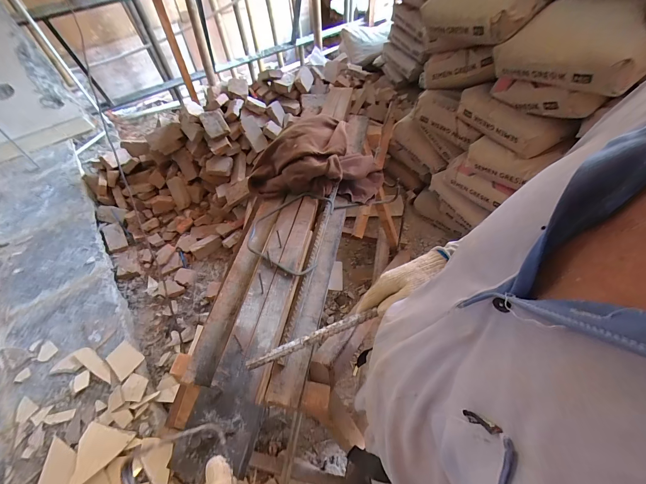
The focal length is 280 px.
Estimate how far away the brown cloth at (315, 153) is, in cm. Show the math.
Opposite edges: (251, 171), (383, 178)
Physical size ≈ 31.5 cm
Size in the image = √((383 − 251)² + (178 − 171)²) = 132 px
Depth = focal length × physical size / size in the image = 280 × 31.5 / 132 = 66.8 cm
